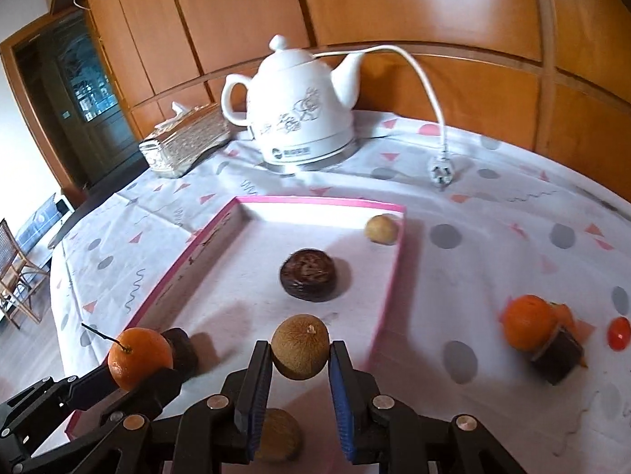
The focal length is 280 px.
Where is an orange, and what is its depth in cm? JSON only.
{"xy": [140, 351], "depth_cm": 12.8}
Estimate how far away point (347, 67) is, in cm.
28.4
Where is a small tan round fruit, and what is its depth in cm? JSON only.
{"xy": [301, 343], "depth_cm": 11.0}
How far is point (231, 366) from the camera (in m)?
0.189
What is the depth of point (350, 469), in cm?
12.8
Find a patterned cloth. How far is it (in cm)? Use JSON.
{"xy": [518, 224], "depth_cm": 21.1}
